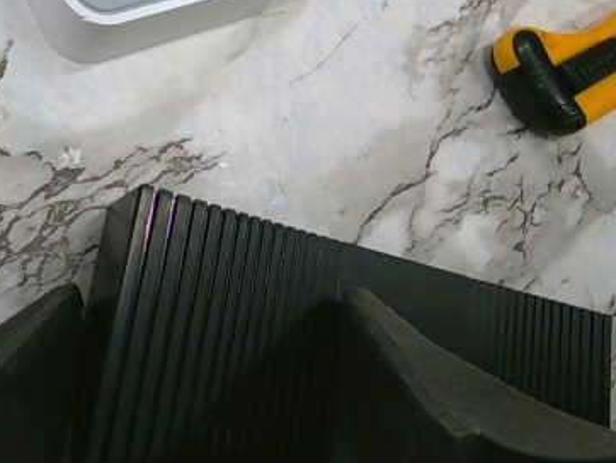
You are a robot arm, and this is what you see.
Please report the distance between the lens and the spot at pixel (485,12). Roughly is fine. 0.23 meters.
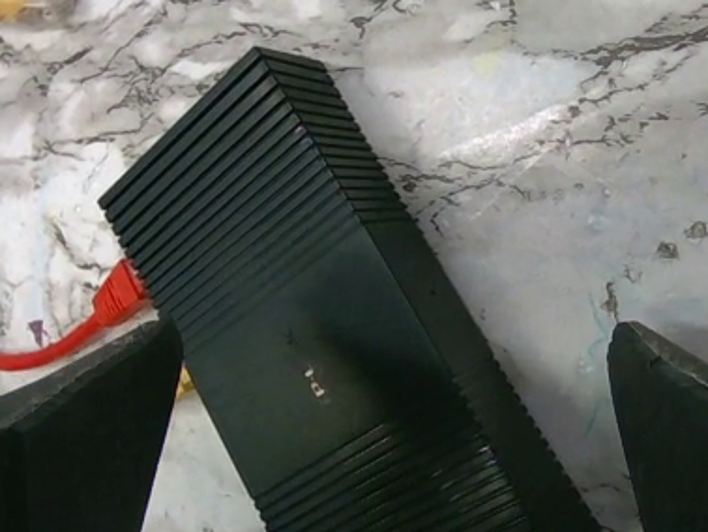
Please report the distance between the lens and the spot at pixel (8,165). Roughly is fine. 0.26 meters.
